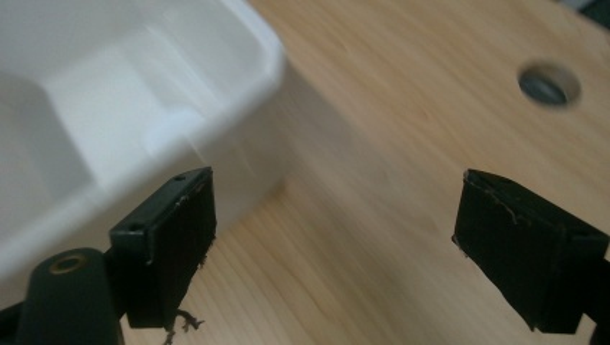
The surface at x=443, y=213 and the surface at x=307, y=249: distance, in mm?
101 millimetres
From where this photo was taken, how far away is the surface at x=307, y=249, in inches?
8.6 inches
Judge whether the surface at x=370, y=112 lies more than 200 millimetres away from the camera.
yes
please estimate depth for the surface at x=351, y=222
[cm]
22.4 centimetres
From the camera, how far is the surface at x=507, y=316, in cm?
19.7 centimetres
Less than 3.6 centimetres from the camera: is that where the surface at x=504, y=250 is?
no
